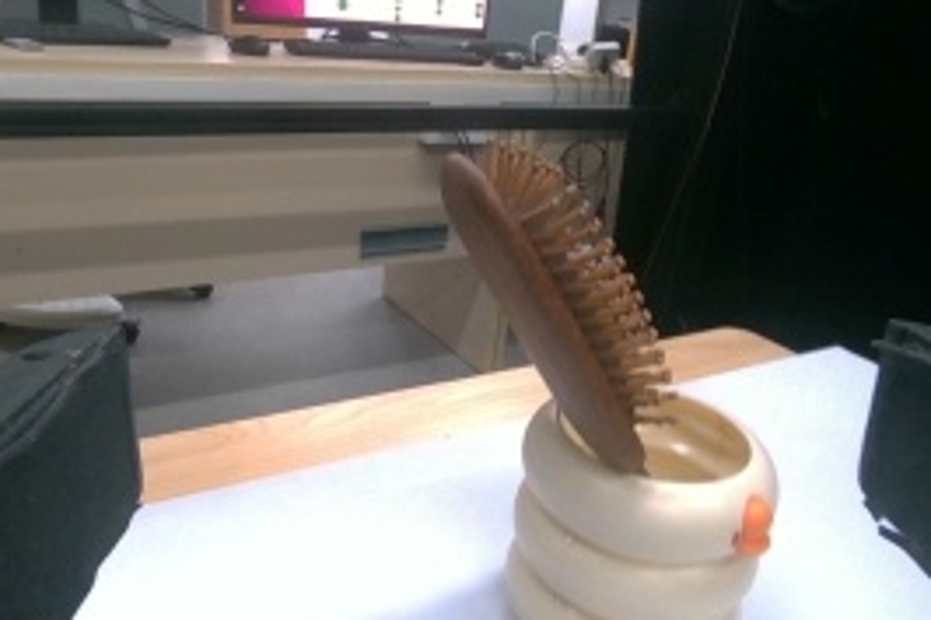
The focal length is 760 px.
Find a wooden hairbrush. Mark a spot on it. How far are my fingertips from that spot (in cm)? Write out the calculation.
Where the fingertips would meet: at (482, 355), depth ≈ 11.4 cm
Wooden hairbrush: at (547, 260), depth ≈ 24.0 cm
Ahead = object depth - fingertip depth = 24.0 - 11.4 = 12.6 cm
Right of the fingertips ≈ 3.1 cm
Down from the fingertips ≈ -2.1 cm
Total distance = sqrt(ahead^2 + right^2 + down^2) = sqrt(12.6^2 + 3.1^2 + (-2.1)^2) = 13.1 cm
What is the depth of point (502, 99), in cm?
158.7
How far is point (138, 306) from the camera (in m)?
2.105
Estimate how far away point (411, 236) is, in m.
1.664
